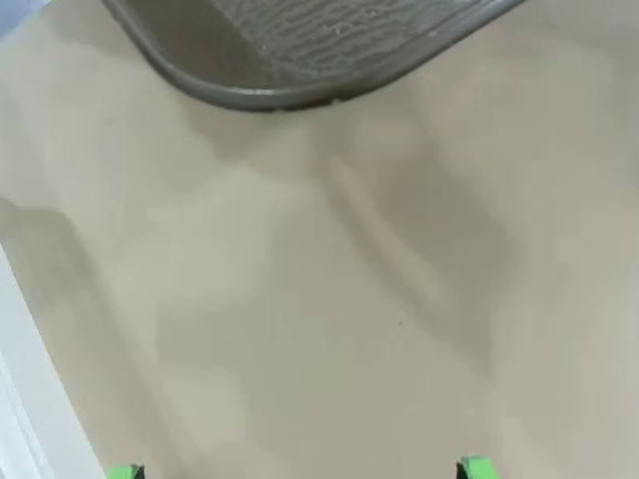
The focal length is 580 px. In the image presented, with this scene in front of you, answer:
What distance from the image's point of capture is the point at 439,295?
261 millimetres

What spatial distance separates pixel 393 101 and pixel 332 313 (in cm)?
11.3

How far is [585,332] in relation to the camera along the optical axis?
25.1 cm

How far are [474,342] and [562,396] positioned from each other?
50 mm

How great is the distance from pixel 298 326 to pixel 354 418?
5.0 centimetres

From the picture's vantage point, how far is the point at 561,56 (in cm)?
29.1

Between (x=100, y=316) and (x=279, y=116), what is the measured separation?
13.6 cm

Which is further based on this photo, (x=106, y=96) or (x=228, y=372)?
(x=106, y=96)

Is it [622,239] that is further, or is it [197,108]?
[197,108]

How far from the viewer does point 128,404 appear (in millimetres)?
259

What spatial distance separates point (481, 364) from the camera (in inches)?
9.88

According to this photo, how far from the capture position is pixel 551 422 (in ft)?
0.790

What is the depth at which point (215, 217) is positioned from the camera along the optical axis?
0.281 meters

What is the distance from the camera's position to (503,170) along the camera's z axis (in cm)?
27.6

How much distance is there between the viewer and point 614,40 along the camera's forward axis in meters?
0.292

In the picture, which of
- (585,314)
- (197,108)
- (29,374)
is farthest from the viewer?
(197,108)

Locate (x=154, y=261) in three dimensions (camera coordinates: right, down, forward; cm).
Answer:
(-8.1, 1.0, 27.8)

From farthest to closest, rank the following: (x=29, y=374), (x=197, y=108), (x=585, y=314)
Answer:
1. (x=197, y=108)
2. (x=585, y=314)
3. (x=29, y=374)

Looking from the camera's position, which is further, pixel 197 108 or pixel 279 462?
pixel 197 108

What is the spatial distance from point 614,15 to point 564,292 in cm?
17.6

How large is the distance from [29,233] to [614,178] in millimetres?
311

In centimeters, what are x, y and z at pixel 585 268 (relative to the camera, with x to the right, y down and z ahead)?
(12.8, 1.2, 25.9)

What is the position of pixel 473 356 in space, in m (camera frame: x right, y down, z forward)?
(0.070, 0.052, 0.252)
